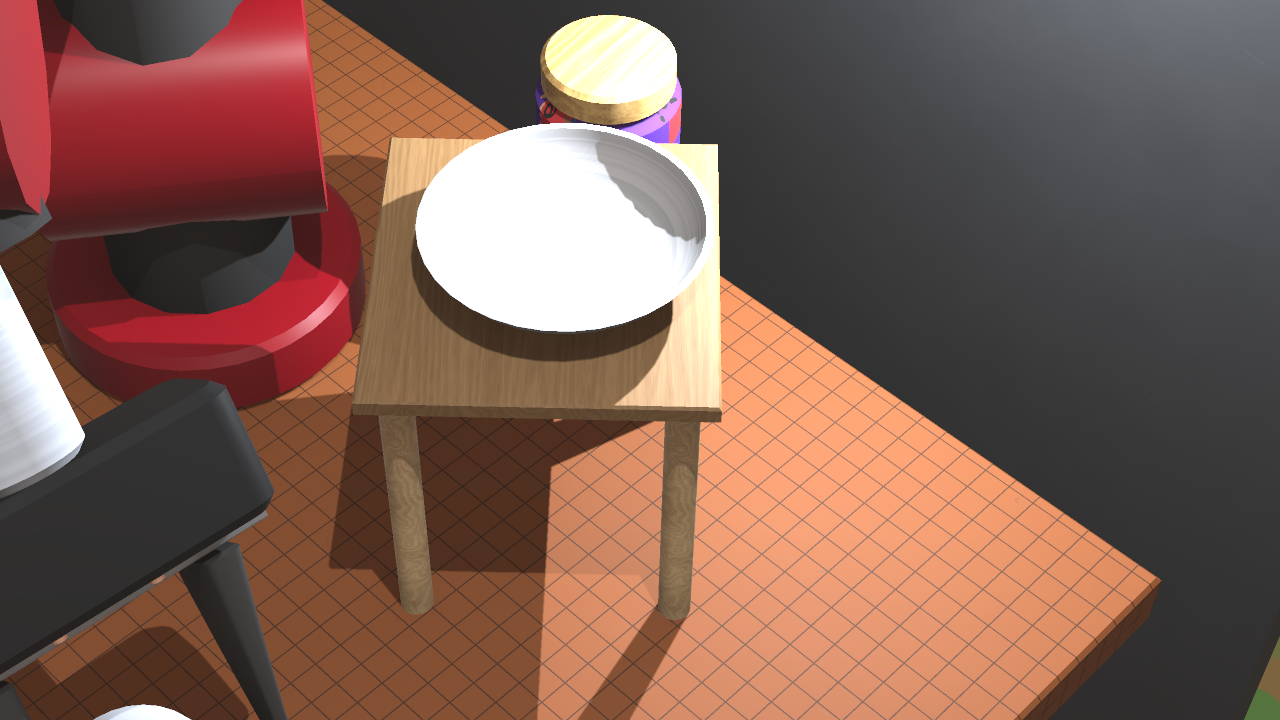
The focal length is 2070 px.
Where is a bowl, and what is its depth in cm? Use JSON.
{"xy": [565, 227], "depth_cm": 77.9}
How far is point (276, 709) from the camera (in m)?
0.654
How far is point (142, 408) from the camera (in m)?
0.632
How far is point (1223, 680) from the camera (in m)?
1.090
